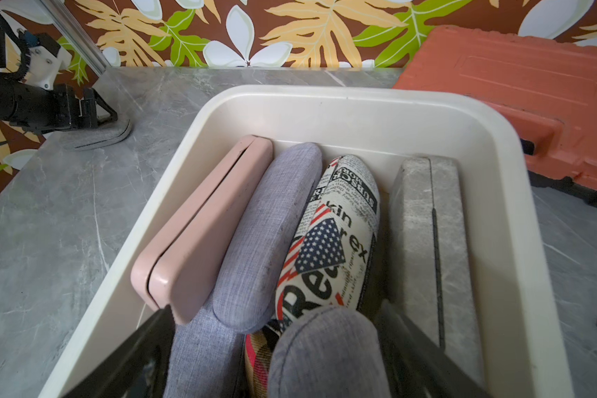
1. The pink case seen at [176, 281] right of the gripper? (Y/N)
N
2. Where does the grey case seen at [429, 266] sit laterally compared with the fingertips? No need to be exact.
right by 4 inches
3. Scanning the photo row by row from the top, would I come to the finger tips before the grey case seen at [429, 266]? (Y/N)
N
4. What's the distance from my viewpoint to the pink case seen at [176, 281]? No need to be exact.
6 inches
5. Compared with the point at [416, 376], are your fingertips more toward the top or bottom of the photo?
top
